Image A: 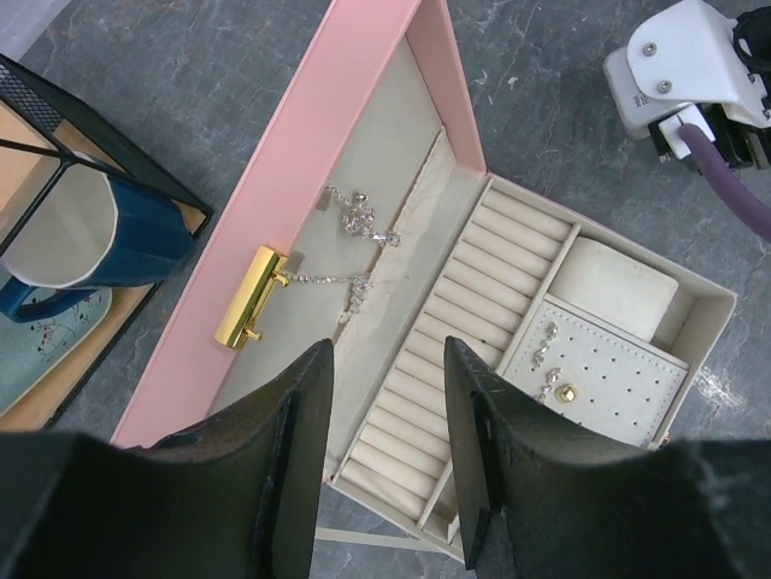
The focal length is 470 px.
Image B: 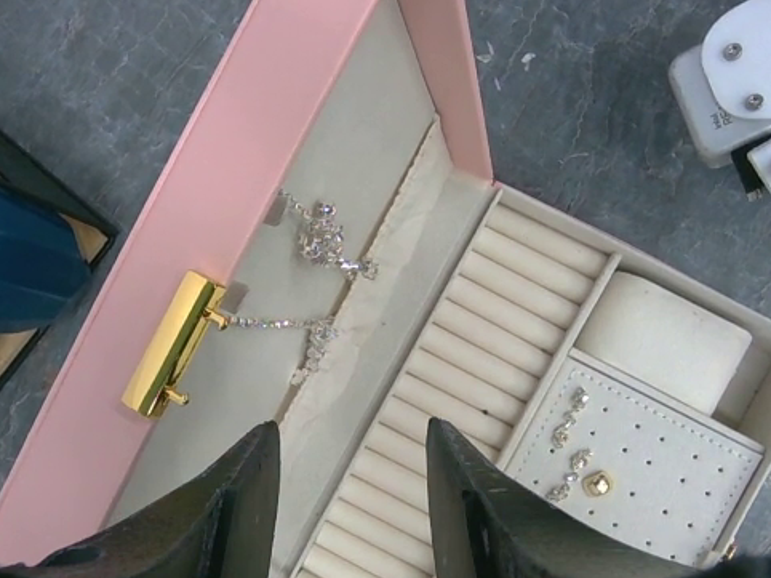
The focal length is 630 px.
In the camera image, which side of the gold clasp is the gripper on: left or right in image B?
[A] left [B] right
B
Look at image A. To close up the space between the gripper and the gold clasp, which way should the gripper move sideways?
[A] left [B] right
A
